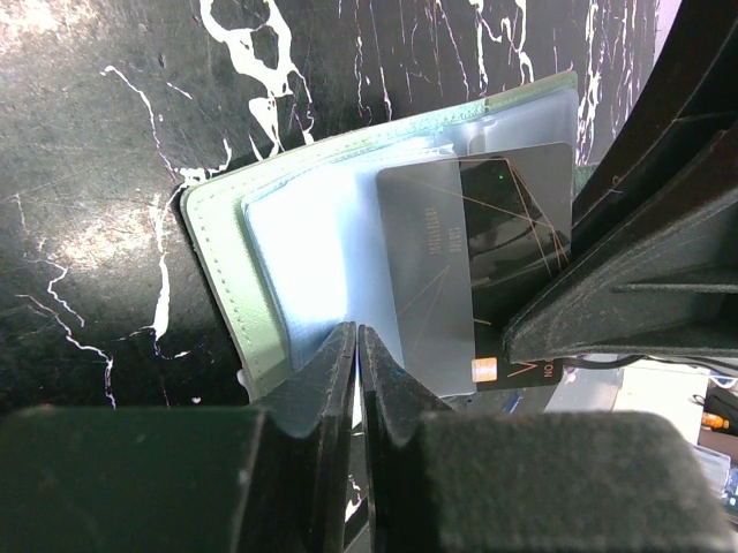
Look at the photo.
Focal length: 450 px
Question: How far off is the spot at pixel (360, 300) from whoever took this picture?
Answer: It's roughly 144 millimeters from the lens.

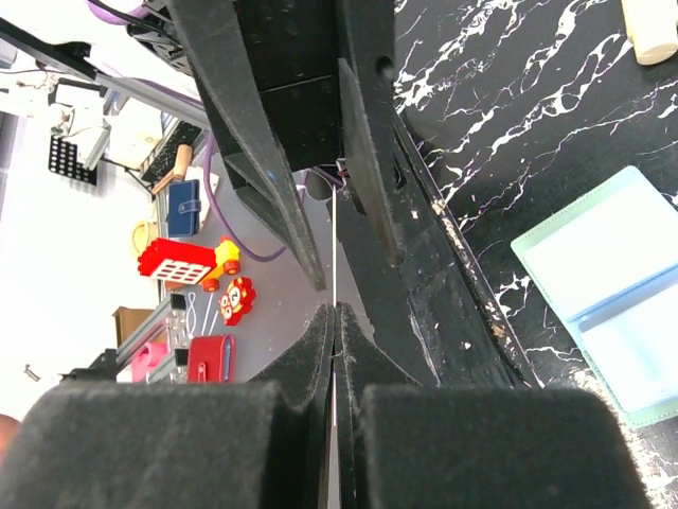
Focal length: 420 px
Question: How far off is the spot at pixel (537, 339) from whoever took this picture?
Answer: It's roughly 336 millimeters from the lens.

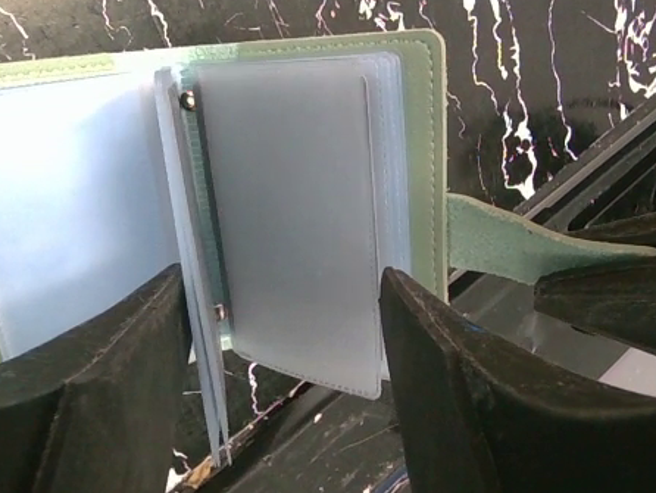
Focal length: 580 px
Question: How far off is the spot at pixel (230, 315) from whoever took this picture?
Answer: It's roughly 191 millimeters from the lens.

